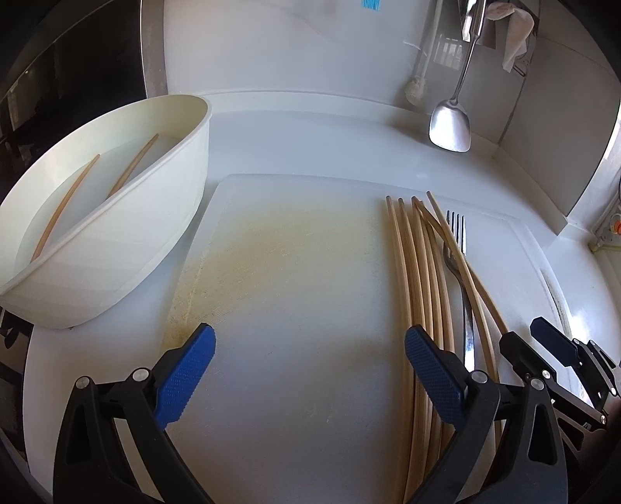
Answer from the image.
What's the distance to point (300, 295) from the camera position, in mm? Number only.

138

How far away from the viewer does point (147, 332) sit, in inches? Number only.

4.6

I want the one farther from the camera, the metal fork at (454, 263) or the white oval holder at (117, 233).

metal fork

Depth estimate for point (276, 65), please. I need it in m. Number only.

0.306

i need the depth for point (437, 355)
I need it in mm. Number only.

79

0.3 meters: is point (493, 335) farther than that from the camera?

nope

